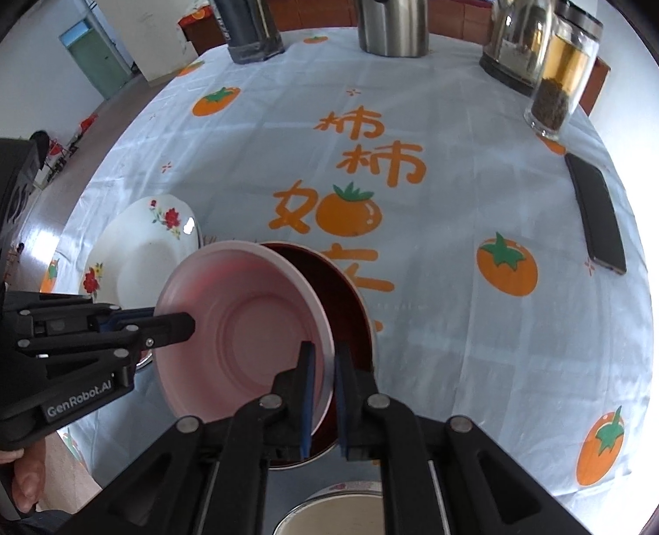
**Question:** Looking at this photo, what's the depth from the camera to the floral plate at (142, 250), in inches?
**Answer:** The z-distance from the camera to the floral plate at (142, 250) is 9.2 in.

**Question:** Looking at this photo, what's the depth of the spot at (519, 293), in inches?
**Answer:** The z-distance from the camera to the spot at (519, 293) is 7.2 in.

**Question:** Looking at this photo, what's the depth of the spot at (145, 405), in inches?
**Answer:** The z-distance from the camera to the spot at (145, 405) is 7.3 in.

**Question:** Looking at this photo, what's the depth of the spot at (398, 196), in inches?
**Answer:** The z-distance from the camera to the spot at (398, 196) is 9.1 in.

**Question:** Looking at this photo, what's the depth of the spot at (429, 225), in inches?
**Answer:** The z-distance from the camera to the spot at (429, 225) is 8.5 in.

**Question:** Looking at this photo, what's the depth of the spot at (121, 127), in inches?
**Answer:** The z-distance from the camera to the spot at (121, 127) is 90.0 in.

